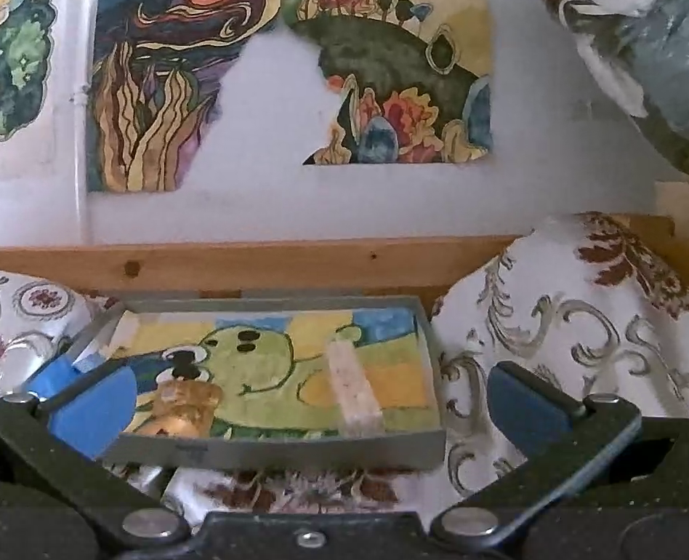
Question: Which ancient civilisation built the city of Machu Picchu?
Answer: Machu Picchu was built by the Inca civilisation.

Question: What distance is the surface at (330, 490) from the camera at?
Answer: 35.4 cm

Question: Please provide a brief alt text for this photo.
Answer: Gripper facing a tray of small items

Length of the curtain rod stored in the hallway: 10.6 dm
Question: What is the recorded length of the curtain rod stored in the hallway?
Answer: The curtain rod is recorded as 10.6 dm long.

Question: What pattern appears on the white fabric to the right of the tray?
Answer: Swirling scrolls and dark red foliage

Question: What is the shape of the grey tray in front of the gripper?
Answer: Rectangular

